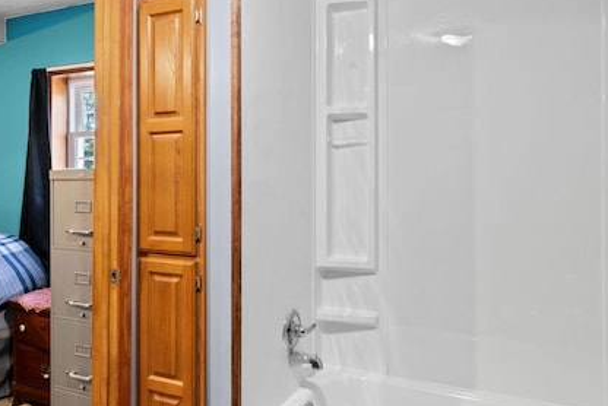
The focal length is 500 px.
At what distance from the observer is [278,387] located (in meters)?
1.95

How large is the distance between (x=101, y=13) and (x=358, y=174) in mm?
1245

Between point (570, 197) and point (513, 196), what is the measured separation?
201 millimetres

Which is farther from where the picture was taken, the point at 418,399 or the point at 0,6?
the point at 0,6

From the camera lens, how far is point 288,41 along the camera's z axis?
1989 millimetres

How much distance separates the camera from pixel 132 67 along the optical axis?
1.70 metres

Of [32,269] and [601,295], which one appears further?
[32,269]

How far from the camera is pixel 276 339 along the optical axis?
1.95 m

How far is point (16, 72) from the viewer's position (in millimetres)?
3518

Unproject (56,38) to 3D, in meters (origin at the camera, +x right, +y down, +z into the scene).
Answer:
(-1.73, -1.15, 3.35)

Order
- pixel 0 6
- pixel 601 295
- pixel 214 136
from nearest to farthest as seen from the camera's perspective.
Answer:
pixel 214 136 → pixel 601 295 → pixel 0 6

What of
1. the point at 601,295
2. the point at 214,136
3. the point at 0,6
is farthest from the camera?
the point at 0,6

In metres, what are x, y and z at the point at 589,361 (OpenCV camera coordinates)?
(1.09, 0.61, 1.97)

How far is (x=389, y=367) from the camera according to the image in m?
2.26

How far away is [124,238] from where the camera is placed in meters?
1.70

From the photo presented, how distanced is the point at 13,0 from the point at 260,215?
261cm

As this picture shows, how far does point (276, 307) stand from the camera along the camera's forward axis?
6.43 ft

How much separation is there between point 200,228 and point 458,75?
126 cm

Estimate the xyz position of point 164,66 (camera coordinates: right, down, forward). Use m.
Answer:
(-0.49, -0.48, 1.69)

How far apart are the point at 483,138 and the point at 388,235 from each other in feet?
1.91

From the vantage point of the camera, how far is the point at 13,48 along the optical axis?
3.52 meters

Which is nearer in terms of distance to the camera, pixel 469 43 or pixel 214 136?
pixel 214 136

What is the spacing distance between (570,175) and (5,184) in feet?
12.1
